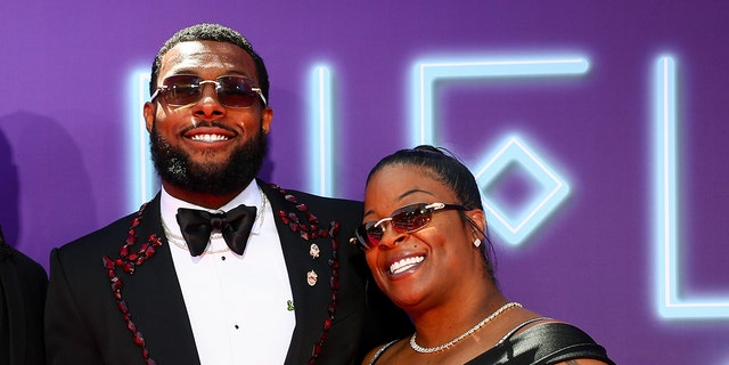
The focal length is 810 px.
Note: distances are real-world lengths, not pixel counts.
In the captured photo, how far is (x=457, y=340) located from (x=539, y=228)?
917 millimetres

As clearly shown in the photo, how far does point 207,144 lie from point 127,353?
59 centimetres

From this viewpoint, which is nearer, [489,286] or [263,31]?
[489,286]

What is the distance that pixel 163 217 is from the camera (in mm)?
2312

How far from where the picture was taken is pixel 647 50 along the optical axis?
2.84m

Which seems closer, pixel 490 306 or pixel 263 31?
pixel 490 306

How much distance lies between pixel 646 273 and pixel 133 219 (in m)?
1.71

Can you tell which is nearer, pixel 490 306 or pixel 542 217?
pixel 490 306

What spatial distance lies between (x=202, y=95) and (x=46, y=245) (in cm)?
104

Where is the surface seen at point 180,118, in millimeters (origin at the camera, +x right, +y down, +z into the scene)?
(-510, -178, 2248)

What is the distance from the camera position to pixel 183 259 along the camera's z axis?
222 cm

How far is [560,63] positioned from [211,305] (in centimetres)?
149

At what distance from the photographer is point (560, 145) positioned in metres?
2.83

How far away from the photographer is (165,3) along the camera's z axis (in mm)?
2906

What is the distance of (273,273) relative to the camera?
224cm

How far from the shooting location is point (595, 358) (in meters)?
1.80

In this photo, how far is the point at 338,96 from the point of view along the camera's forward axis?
9.45 feet

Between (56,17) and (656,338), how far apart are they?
240 cm

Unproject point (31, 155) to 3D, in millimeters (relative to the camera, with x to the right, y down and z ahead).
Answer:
(-1187, -95, 2891)

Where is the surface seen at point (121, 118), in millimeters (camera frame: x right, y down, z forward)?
(-866, -229, 2891)

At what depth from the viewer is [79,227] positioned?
2.89 meters
